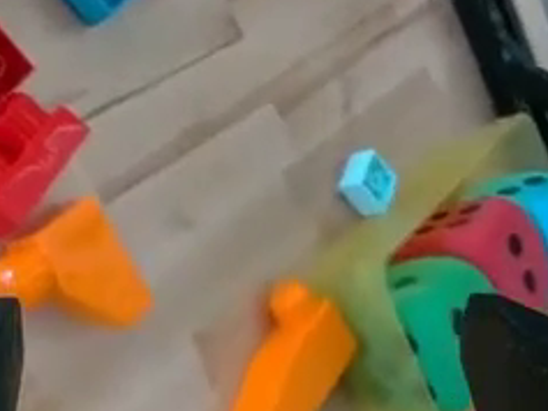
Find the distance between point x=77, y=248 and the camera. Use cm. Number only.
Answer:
33.3
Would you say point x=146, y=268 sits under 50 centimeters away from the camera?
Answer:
yep
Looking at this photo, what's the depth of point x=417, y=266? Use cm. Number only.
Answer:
50.5
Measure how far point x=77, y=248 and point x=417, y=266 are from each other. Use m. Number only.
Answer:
0.251
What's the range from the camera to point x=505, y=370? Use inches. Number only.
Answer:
3.9
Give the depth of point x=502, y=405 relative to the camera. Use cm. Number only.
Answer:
10.0
